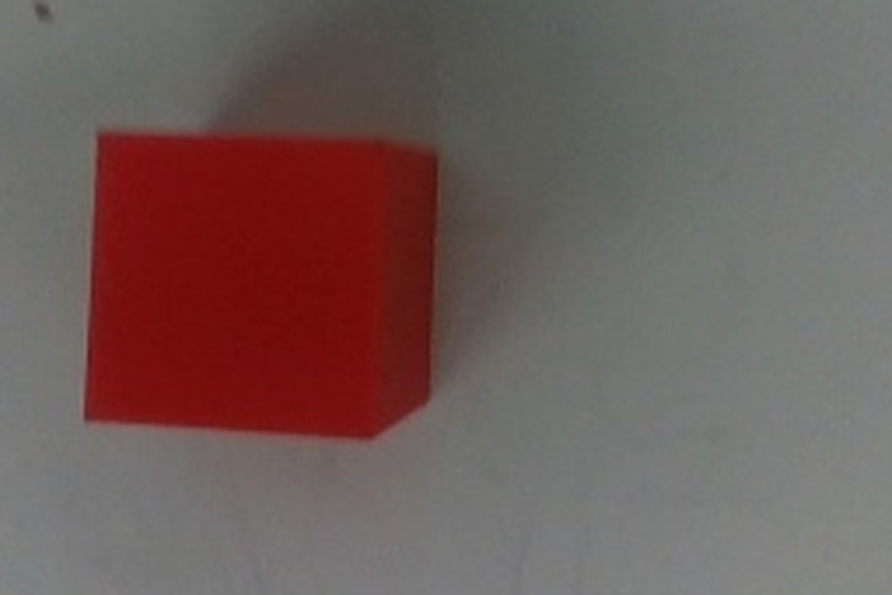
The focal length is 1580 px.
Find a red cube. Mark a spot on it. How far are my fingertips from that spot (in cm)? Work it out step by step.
Where the fingertips would meet: at (463, 587), depth ~ 11.9 cm
Red cube: at (260, 232), depth ~ 24.3 cm
Ahead = object depth - fingertip depth = 24.3 - 11.9 = 12.4 cm
Right of the fingertips ~ -2.4 cm
Down from the fingertips ~ -2.1 cm
Total distance = sqrt(ahead**2 + right**2 + down**2) = sqrt(12.4**2 + (-2.4)**2 + (-2.1)**2) = 12.8 cm
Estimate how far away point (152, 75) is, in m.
0.315
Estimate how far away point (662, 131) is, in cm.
29.3
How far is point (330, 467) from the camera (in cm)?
30.3
